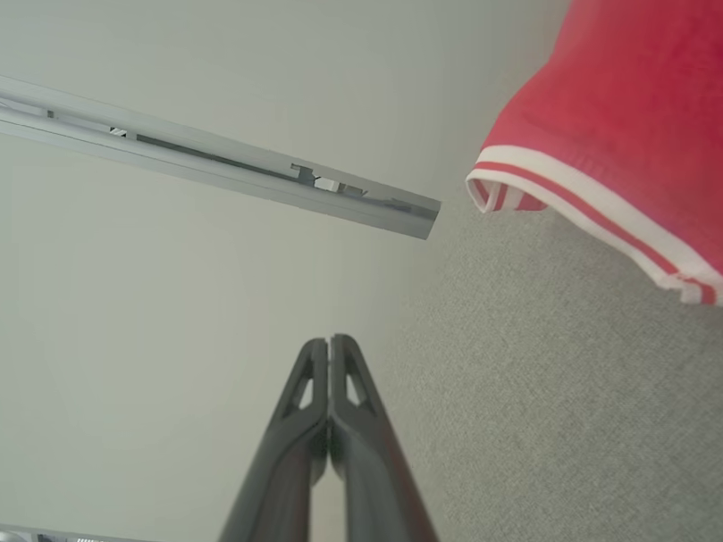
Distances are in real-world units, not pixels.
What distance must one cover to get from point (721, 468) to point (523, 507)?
0.329 ft

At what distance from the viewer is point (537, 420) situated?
23.2cm

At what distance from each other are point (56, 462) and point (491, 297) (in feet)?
3.482

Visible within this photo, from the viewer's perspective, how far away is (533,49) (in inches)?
13.50

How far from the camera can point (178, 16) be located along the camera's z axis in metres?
0.601

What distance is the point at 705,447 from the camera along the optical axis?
156mm

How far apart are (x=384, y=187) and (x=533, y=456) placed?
0.558 m

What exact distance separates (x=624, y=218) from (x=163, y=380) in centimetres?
87.2

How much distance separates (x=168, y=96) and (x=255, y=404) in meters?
0.589

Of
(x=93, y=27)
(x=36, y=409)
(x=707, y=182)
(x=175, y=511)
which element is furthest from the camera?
(x=175, y=511)

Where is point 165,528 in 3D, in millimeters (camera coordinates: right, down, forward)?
(-495, 652, 1022)

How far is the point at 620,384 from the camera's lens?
0.193 m

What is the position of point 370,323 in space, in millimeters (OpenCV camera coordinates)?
(16, 100, 833)

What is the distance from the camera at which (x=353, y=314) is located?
82.1 centimetres

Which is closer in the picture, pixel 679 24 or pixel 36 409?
pixel 679 24

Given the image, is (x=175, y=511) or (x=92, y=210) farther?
(x=175, y=511)

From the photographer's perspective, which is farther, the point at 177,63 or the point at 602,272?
the point at 177,63

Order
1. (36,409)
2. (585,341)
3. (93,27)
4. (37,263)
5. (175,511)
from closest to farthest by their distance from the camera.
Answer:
1. (585,341)
2. (93,27)
3. (37,263)
4. (36,409)
5. (175,511)

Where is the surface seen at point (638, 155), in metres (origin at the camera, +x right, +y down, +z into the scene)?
(0.090, -0.037, 0.153)

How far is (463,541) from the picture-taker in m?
0.258

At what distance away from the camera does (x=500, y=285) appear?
11.74 inches

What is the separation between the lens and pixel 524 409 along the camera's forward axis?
0.796ft

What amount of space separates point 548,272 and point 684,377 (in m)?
0.096
